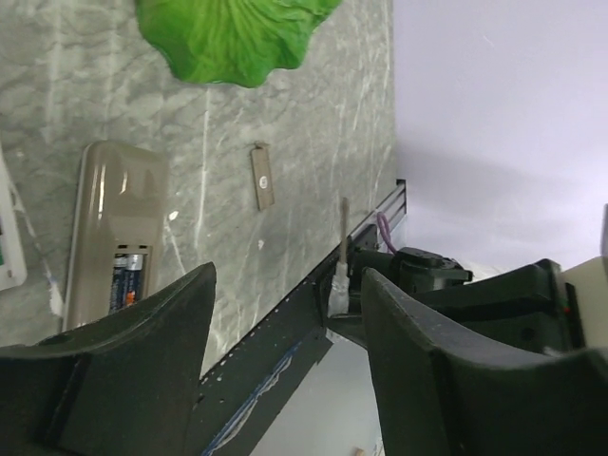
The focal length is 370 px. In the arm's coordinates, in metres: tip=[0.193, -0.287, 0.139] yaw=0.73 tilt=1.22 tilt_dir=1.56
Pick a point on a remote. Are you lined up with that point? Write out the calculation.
Remote: pixel (114, 209)
Spot straight below the gripper: (120, 251)
Offset right in the image ≈ -0.003 m
Offset up in the image ≈ 0.022 m
Image right, in the arm's axes = (cos(yaw), sin(yaw)) = (cos(0.73), sin(0.73)) = (0.745, 0.667)
Image up, in the arm's axes = (-sin(yaw), cos(yaw)) = (-0.667, 0.745)
Move = offset right * image right + offset up * image up = -0.003 * (0.745, 0.667) + 0.022 * (-0.667, 0.745) = (-0.017, 0.014) m
Goal = tip + move = (0.193, -0.287) + (-0.017, 0.014) = (0.176, -0.273) m
Length of the move = sqrt((-0.017)^2 + 0.014^2) = 0.022 m
Lined up (within 0.02 m)? 0.022 >= 0.02, so no
